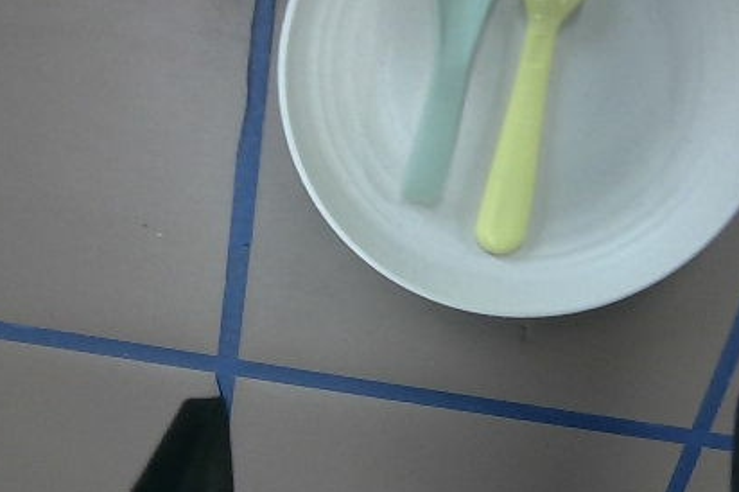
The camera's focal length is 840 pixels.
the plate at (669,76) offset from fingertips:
Right: 3 inches / up: 2 inches / forward: 8 inches.
